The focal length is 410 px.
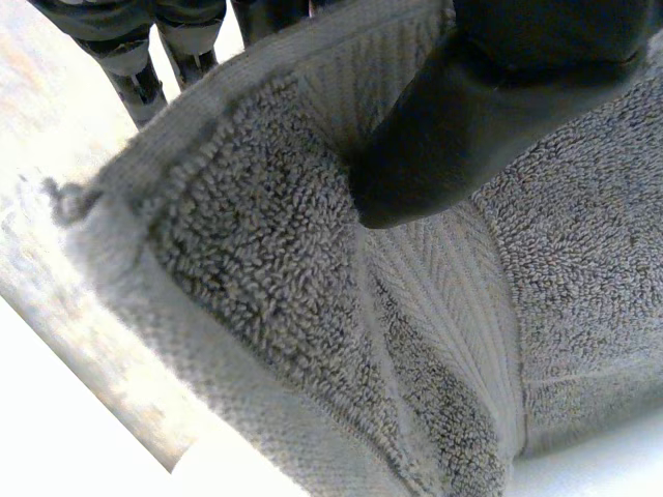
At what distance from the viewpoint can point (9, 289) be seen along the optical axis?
57.0 centimetres

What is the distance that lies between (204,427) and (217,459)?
0.355 feet

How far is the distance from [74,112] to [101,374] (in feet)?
1.27

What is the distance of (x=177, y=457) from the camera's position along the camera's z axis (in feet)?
2.12

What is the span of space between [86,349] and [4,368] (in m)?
0.10

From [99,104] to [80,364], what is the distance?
386 millimetres

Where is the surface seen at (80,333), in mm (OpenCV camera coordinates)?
(-376, 122, 601)

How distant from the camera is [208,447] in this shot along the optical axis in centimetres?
61.2

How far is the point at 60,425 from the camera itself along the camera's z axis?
0.52 metres

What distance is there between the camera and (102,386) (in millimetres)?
613

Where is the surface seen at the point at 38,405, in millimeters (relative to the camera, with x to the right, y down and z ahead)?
(-386, 202, 529)

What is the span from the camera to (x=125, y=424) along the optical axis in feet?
2.04

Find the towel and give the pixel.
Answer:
[311, 311]

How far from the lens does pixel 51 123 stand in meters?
0.57

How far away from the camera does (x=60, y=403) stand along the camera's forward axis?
0.53 metres
